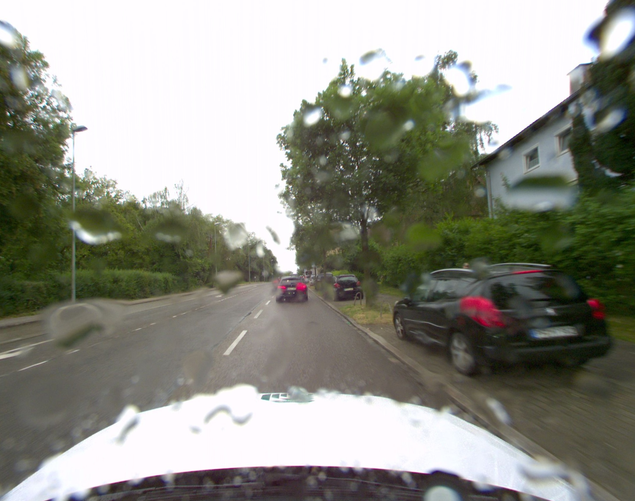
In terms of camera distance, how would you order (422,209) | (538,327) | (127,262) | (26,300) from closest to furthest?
1. (538,327)
2. (26,300)
3. (422,209)
4. (127,262)

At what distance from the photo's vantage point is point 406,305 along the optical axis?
672cm

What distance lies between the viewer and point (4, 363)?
540 centimetres

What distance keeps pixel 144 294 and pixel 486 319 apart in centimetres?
2877

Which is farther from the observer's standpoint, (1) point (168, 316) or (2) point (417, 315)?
(1) point (168, 316)

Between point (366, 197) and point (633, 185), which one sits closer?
point (633, 185)

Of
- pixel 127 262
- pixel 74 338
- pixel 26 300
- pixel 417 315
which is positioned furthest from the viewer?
pixel 127 262

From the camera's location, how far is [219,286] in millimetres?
54797

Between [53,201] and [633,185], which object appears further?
[53,201]

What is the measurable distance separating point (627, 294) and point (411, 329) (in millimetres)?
5364

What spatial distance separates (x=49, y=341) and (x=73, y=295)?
1311cm

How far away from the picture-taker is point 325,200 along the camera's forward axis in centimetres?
1130

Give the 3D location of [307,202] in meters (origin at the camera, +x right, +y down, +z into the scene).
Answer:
(-0.44, -1.67, 11.56)

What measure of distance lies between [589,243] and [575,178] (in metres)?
2.28

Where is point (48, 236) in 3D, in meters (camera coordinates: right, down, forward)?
(-15.68, -0.85, 17.06)

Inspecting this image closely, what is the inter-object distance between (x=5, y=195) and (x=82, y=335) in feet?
26.9

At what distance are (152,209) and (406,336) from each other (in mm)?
40136

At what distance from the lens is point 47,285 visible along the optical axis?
16091 millimetres

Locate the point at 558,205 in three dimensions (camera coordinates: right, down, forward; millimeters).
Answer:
(6834, -1223, 10131)

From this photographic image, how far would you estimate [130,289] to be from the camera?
2417cm

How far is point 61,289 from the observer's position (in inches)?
677

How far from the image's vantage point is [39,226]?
1684cm

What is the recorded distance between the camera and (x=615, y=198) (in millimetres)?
8045
